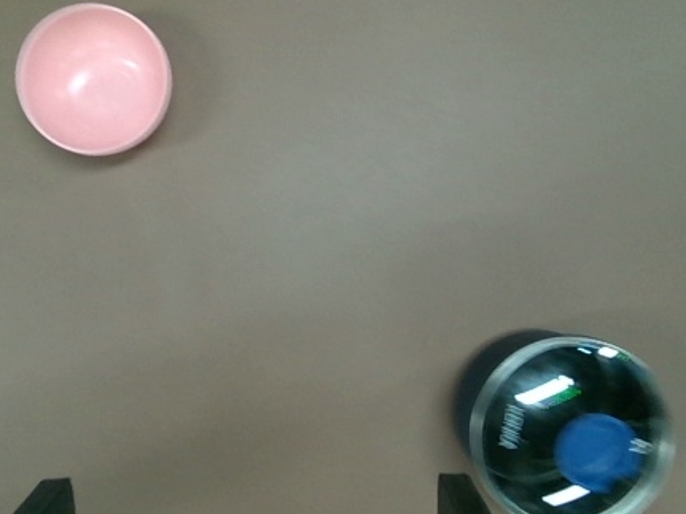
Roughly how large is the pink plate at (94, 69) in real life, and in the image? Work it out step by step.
True size ≈ 14.3 cm
Edges: (16, 79), (171, 79)
Size in pixels = 171 − 16 = 155 px
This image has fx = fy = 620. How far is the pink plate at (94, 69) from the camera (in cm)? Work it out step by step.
Distance = focal length × true size ÷ size in pixels = 620 × 14.3 ÷ 155 = 57.2 cm
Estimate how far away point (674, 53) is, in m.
0.609
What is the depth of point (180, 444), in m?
0.616
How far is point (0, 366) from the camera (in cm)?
61.4
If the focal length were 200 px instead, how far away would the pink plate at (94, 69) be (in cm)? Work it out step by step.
Distance = focal length × true size ÷ size in pixels = 200 × 14.3 ÷ 155 = 18.5 cm
